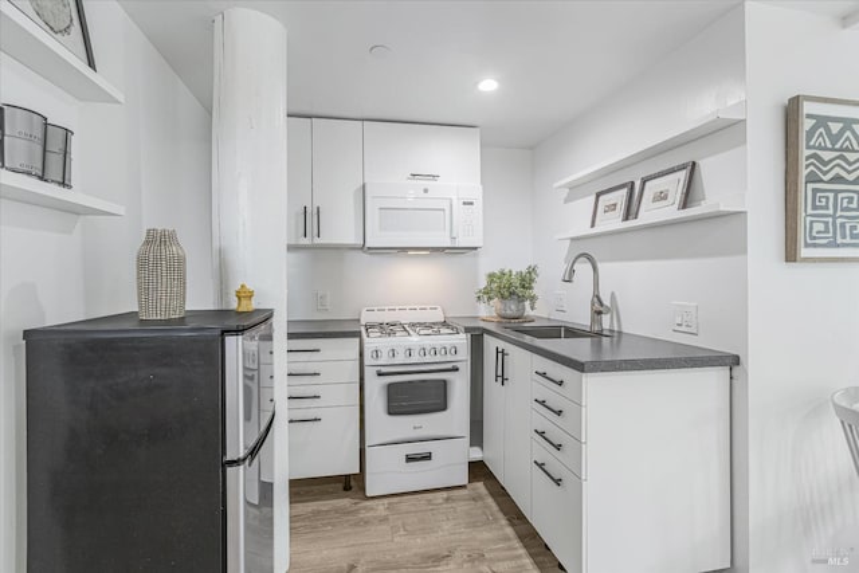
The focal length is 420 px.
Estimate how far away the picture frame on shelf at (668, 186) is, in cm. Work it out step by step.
Endpoints: (634, 218), (695, 162)
True size ≈ 38.3 cm
Size in the image = √((695 − 634)² + (218 − 162)²) = 83 px
Distance = focal length × true size / size in the image = 420 × 38.3 / 83 = 193.8 cm
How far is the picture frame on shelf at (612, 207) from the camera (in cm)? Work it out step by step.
Endpoints: (633, 181), (591, 227)
True size ≈ 34.5 cm
Size in the image = √((633 − 591)² + (227 − 181)²) = 62 px
Distance = focal length × true size / size in the image = 420 × 34.5 / 62 = 233.7 cm
